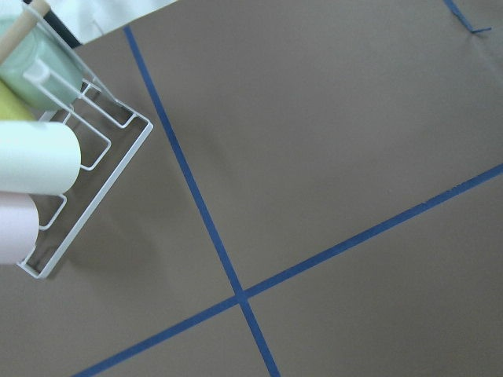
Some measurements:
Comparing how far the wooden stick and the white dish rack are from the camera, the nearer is the wooden stick.
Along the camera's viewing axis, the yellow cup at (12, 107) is 34.5cm out.
